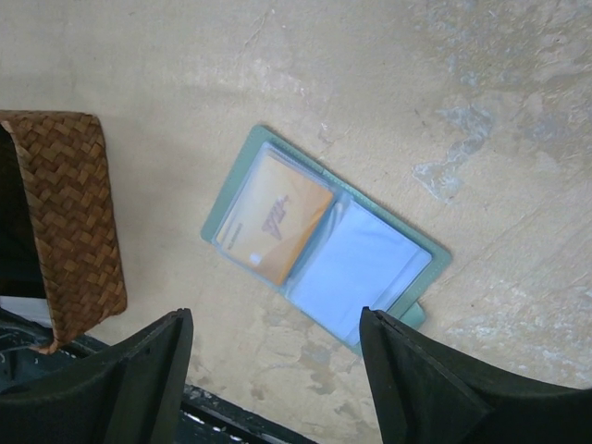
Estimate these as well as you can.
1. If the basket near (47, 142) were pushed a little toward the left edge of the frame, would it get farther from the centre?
Yes.
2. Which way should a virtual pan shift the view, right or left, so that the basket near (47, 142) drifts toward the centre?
Left.
